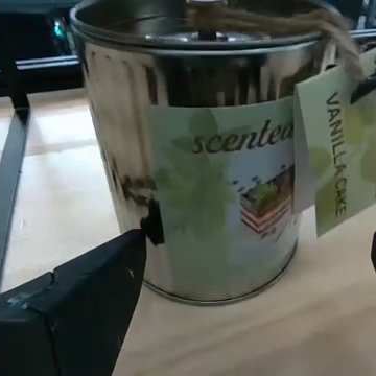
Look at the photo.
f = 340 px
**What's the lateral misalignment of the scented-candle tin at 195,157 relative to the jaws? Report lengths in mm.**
19 millimeters to the left

